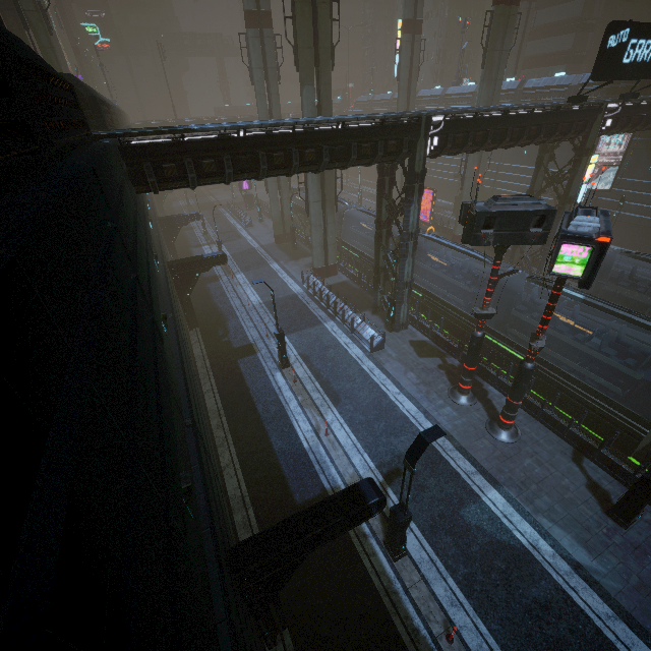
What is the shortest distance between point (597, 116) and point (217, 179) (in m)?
23.2

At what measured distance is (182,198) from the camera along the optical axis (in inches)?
2330

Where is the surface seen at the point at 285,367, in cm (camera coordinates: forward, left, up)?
(1880, 232, -244)

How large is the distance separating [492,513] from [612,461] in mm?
5299

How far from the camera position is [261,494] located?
12734mm

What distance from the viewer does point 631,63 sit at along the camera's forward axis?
50.0 feet

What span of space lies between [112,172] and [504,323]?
19503mm

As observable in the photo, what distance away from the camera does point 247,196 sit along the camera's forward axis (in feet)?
160

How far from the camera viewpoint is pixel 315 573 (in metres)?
10.5

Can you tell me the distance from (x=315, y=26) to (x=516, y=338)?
2153cm

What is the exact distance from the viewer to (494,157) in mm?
40438

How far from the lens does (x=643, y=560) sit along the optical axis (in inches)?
408

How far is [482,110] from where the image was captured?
47.8 ft

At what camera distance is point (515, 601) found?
31.8 feet

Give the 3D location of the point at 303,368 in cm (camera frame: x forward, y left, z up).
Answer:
(1883, 127, -250)

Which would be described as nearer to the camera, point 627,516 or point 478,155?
point 627,516

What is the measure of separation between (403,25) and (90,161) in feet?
127

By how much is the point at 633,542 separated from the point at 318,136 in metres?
18.1

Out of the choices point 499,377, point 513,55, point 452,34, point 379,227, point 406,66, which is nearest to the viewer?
point 499,377

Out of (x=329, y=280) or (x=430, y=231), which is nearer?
(x=329, y=280)

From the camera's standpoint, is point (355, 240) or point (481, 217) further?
point (355, 240)

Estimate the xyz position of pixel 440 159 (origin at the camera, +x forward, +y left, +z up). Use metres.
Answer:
(47.75, -16.94, 24.40)

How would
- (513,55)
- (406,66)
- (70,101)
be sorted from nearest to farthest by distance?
1. (70,101)
2. (406,66)
3. (513,55)
